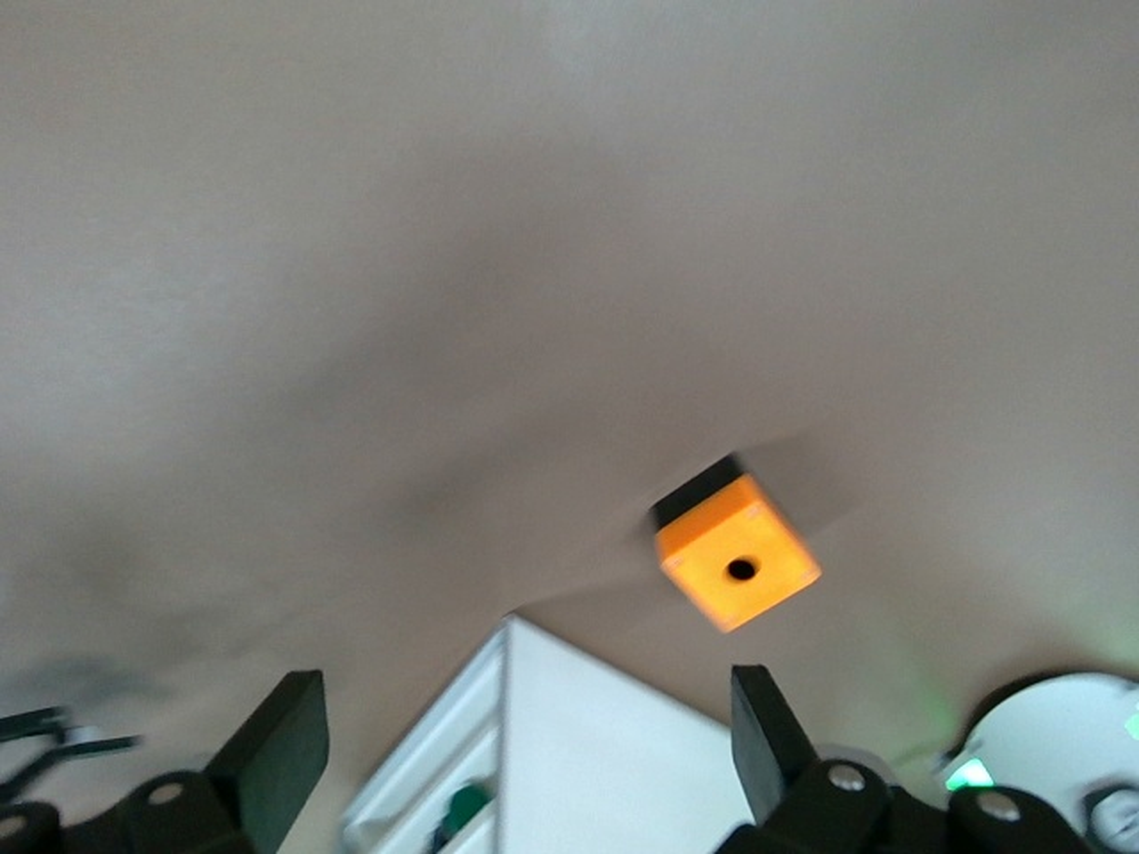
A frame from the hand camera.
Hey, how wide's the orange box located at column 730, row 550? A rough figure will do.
3 in
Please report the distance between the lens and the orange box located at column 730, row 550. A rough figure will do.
The depth is 17 in.
